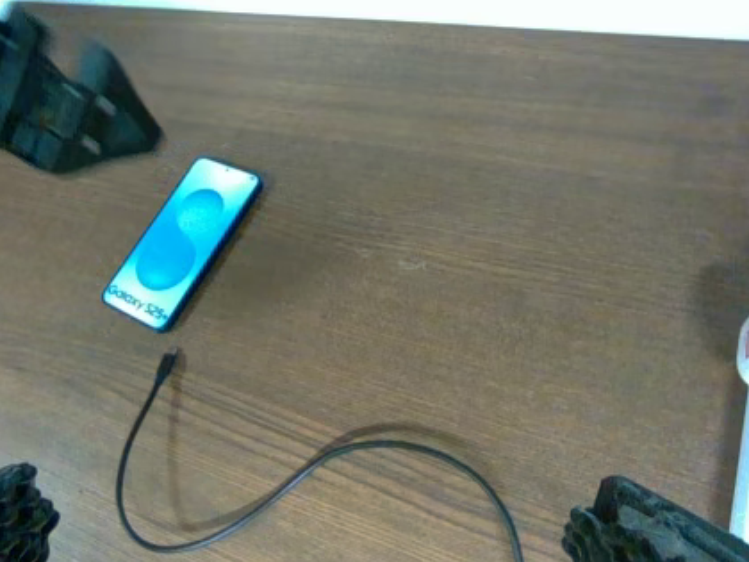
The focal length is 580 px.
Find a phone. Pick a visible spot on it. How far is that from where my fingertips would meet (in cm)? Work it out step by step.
Where the fingertips would meet: pixel (318, 502), depth ≈ 9.5 cm
Phone: pixel (148, 291), depth ≈ 48.1 cm
Forward = object depth - fingertip depth = 48.1 - 9.5 = 38.6 cm
Right of the fingertips ≈ -14.2 cm
Down from the fingertips ≈ -3.3 cm
Straight-line distance = √(forward² + right² + down²) = √(38.6² + (-14.2)² + (-3.3)²) = 41.3 cm
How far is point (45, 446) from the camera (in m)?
0.451
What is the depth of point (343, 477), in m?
0.388
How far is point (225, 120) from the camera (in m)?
0.558
